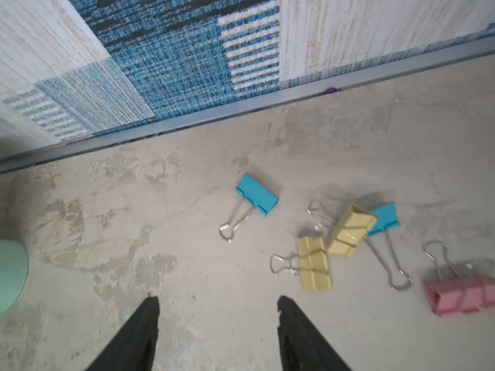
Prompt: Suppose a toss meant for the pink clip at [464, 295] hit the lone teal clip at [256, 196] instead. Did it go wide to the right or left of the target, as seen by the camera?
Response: Left

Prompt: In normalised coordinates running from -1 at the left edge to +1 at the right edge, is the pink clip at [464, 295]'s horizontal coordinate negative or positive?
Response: Positive

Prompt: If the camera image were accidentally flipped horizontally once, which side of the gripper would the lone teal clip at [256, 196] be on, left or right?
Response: Left

